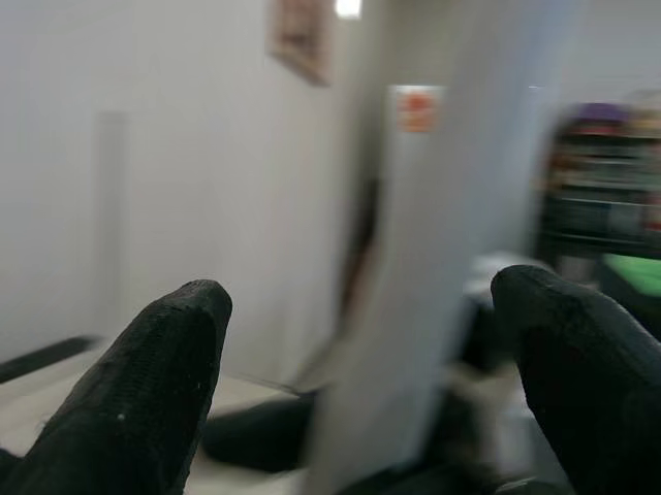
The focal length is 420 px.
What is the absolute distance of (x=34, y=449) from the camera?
5.6 cm

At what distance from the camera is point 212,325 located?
81mm

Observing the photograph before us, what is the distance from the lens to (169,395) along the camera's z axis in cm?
6.7

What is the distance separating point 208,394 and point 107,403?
0.080 feet

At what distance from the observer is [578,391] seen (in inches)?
2.72

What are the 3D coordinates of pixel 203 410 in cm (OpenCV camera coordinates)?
(-2.5, 3.2, 8.2)

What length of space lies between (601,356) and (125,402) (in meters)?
0.073

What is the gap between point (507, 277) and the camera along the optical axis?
0.089m

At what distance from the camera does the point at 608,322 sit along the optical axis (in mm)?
68

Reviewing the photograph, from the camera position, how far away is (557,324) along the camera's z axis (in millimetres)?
75

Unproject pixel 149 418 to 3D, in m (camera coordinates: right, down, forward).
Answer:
(-0.027, 0.025, 0.062)

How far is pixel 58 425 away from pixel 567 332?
0.080 meters

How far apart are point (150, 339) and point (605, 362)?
72 millimetres

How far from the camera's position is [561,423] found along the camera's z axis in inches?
2.91

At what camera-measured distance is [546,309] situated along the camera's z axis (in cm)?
7.8

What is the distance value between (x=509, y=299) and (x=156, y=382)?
69 millimetres

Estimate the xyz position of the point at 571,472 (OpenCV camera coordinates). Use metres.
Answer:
(0.040, 0.038, 0.071)
